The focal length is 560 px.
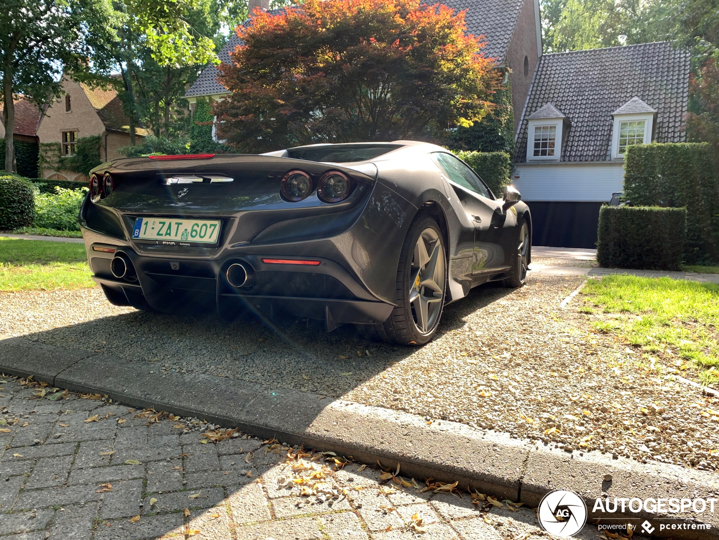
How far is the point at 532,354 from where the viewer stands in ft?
11.2

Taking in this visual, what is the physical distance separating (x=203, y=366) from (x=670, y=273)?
276 inches

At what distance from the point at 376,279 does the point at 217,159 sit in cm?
111

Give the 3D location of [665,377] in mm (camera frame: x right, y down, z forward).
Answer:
(1643, 576, 3004)

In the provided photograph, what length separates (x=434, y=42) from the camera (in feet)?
38.7

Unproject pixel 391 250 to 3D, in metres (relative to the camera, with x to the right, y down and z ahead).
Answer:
(0.18, -0.11, 3.09)

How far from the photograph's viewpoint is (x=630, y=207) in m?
8.70

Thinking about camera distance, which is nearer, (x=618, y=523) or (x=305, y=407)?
(x=618, y=523)

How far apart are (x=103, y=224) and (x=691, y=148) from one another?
34.5 feet

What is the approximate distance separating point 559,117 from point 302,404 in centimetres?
2317

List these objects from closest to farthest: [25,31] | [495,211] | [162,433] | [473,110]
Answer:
[162,433], [495,211], [473,110], [25,31]

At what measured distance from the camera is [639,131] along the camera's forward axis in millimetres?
22047

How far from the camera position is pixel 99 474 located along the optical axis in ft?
7.04

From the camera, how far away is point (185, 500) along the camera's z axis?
1992 mm

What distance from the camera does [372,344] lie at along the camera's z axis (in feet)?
12.1

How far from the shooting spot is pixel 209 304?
3.49 meters

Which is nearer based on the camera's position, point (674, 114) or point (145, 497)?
point (145, 497)

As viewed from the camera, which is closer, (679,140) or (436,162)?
(436,162)

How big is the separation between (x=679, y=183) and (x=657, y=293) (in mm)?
6268

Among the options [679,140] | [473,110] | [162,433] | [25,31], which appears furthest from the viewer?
[25,31]

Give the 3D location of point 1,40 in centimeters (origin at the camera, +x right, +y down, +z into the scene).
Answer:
(-1628, -1041, 2548)

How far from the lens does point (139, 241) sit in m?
3.33

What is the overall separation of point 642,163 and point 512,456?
10.2 meters
